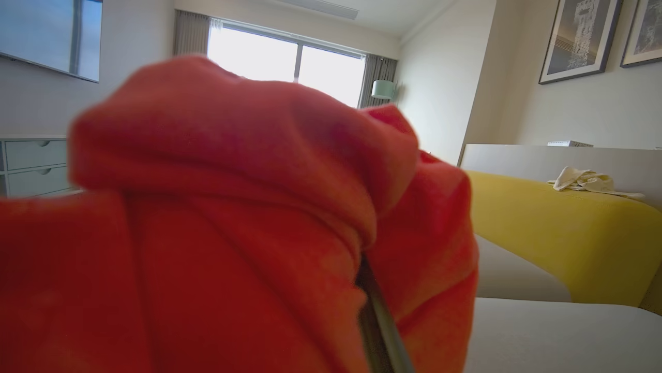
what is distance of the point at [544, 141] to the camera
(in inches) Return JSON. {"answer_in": 61.7}
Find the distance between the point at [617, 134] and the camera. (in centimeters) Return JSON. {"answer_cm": 119.8}
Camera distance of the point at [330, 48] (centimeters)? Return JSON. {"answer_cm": 339.6}
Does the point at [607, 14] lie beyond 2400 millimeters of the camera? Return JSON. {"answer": false}
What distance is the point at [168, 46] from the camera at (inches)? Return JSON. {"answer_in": 105.5}
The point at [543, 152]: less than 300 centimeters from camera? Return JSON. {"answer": true}
